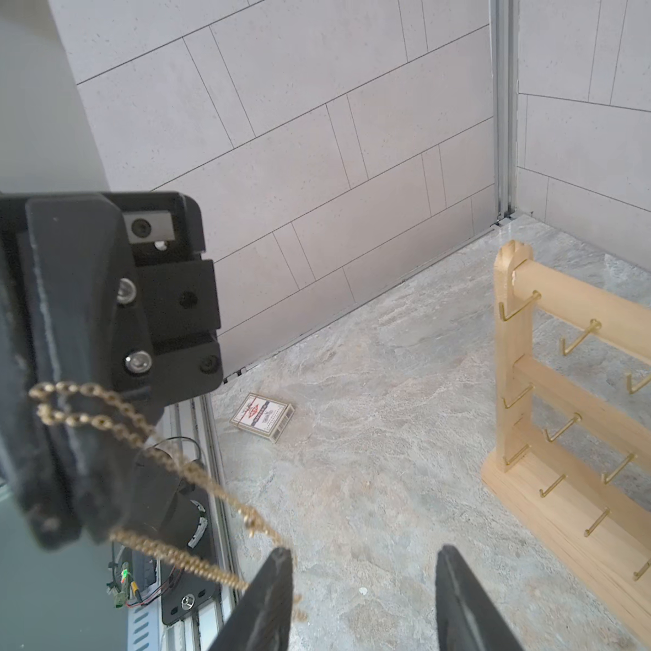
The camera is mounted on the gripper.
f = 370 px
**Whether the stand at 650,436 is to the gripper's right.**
yes

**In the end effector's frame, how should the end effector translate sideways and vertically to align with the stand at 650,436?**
Right: 19.3 centimetres and down: 7.1 centimetres.

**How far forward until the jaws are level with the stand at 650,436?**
13.7 centimetres.

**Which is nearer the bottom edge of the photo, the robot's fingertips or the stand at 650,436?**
The robot's fingertips.

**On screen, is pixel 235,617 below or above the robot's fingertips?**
Below.

